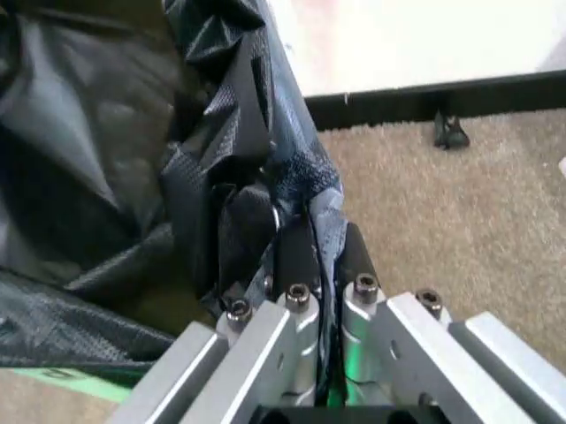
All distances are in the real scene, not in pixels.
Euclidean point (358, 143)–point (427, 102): 12.0 cm.
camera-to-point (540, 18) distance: 38.5 cm.
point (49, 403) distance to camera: 35.7 cm.
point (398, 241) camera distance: 39.0 cm.
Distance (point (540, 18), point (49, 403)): 74.3 cm.
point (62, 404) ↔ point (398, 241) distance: 45.9 cm.
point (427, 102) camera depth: 46.5 cm.
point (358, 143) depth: 48.0 cm.
